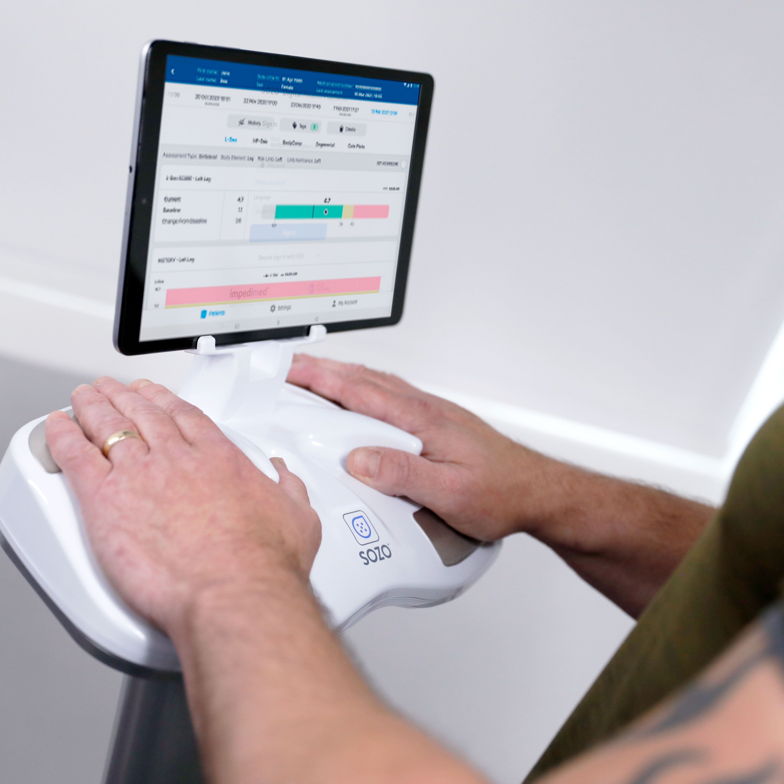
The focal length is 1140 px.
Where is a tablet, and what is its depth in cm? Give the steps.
Pixel: (267, 196)
Opposite edges: (114, 330), (427, 74)
Apparent span = sqrt((427 - 114)^2 + (330 - 74)^2) = 404 px
Physical span ≈ 21.9 cm
Distance = focal length * physical span / apparent span = 1140 * 21.9 / 404 = 61.8 cm
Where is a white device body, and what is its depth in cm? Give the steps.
Pixel: (261, 429)
Opposite edges: (0, 528), (497, 545)
Apparent span = sqrt((497 - 0)^2 + (545 - 528)^2) = 497 px
Physical span ≈ 27.4 cm
Distance = focal length * physical span / apparent span = 1140 * 27.4 / 497 = 62.8 cm
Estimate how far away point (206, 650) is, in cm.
44.3
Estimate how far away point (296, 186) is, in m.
0.63
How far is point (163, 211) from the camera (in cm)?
57.8
